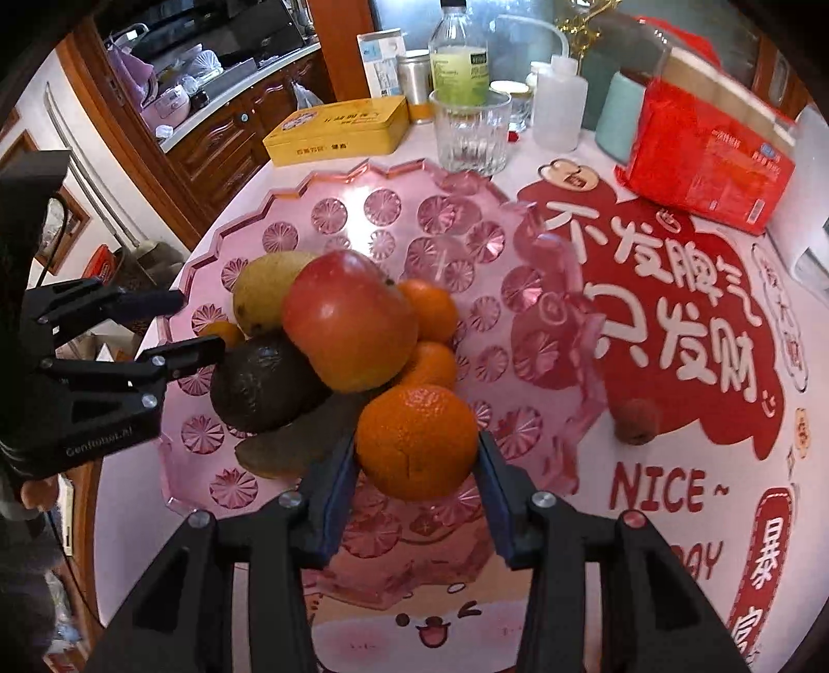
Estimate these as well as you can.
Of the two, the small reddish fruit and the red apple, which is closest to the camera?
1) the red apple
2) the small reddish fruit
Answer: 1)
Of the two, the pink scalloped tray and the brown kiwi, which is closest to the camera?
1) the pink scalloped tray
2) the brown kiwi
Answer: 2)
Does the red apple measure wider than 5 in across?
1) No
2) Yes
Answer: 1)
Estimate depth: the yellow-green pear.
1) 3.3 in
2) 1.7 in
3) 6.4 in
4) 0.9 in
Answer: 3)
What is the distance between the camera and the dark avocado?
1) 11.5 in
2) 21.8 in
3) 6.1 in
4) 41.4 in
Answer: 3)
